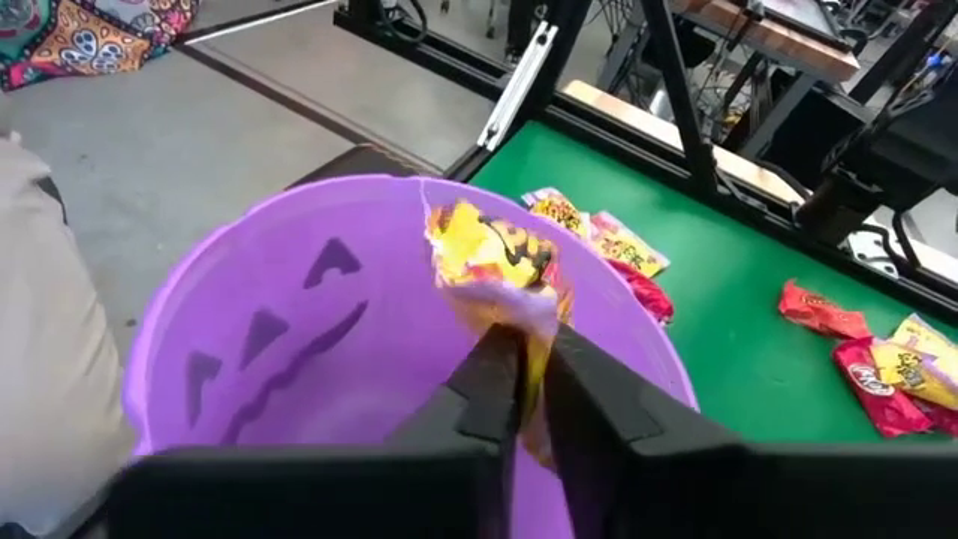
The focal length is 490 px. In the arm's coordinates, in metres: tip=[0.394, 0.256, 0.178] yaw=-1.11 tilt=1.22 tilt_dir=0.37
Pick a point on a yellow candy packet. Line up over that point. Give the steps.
Yellow candy packet: at (503, 286)
Where the gripper would land: (525, 350)
Gap right in the image ≈ -0.010 m
Gap up in the image ≈ 0.000 m
Image right, in the arm's axes = (cos(yaw), sin(yaw)) = (cos(-1.11), sin(-1.11)) = (0.445, -0.896)
Image up, in the arm's axes = (-sin(yaw), cos(yaw)) = (0.896, 0.445)
Move = gap right * image right + gap up * image up = -0.010 * (0.445, -0.896) + 0.000 * (0.896, 0.445) = (-0.004, 0.009) m
Goal = tip + move = (0.394, 0.256) + (-0.004, 0.009) = (0.390, 0.265) m
Distance to move = sqrt((-0.004)^2 + 0.009^2) = 0.010 m
Lined up before moving (within 0.02 m)? 0.010 < 0.02, so yes
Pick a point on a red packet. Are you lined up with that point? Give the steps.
Red packet: at (895, 416)
Where the gripper would land: (525, 350)
Gap right in the image ≈ 0.361 m
Gap up in the image ≈ 0.137 m, after correcting for the viewing angle (in raw pixels, the point is below the landing spot)
Image right, in the arm's axes = (cos(yaw), sin(yaw)) = (cos(-1.11), sin(-1.11)) = (0.445, -0.896)
Image up, in the arm's axes = (-sin(yaw), cos(yaw)) = (0.896, 0.445)
Move = gap right * image right + gap up * image up = 0.361 * (0.445, -0.896) + 0.137 * (0.896, 0.445) = (0.283, -0.262) m
Goal = tip + move = (0.394, 0.256) + (0.283, -0.262) = (0.677, -0.006) m
Distance to move = sqrt(0.283^2 + (-0.262)^2) = 0.386 m
Lined up (within 0.02 m)? 0.386 >= 0.02, so no
